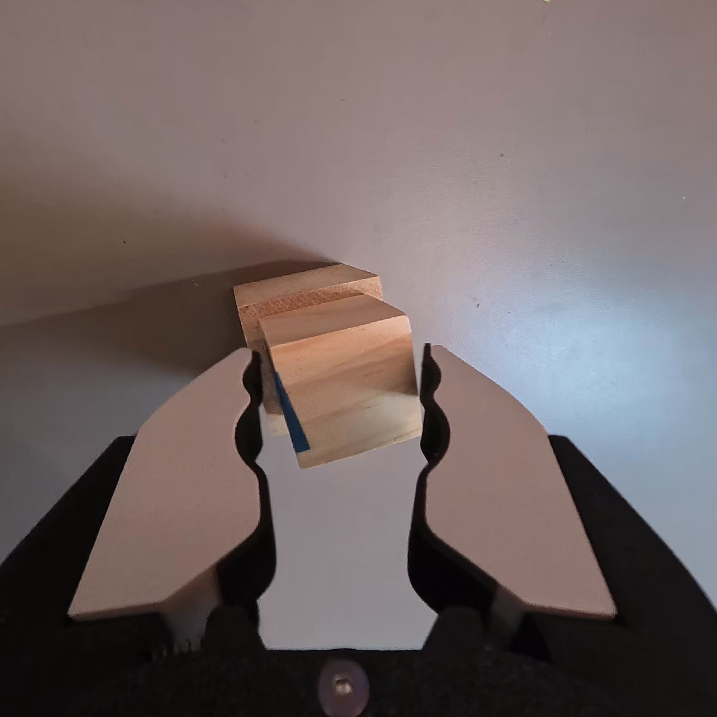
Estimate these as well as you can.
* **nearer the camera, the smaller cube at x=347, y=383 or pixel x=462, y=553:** pixel x=462, y=553
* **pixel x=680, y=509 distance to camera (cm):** 32.2
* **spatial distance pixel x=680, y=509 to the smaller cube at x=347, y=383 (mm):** 324
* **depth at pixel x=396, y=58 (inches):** 7.3
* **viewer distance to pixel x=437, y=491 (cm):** 7.9
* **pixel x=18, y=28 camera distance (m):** 0.149
